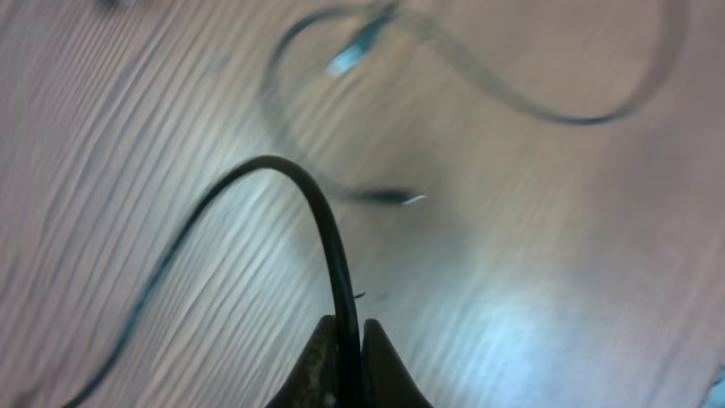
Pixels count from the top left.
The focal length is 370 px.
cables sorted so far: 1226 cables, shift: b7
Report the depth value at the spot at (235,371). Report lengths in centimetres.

27.5 cm.

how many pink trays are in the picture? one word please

zero

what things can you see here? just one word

cables

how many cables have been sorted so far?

1226 cables

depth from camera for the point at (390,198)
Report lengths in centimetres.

28.3 cm.

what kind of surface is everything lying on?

a wood-grain surface

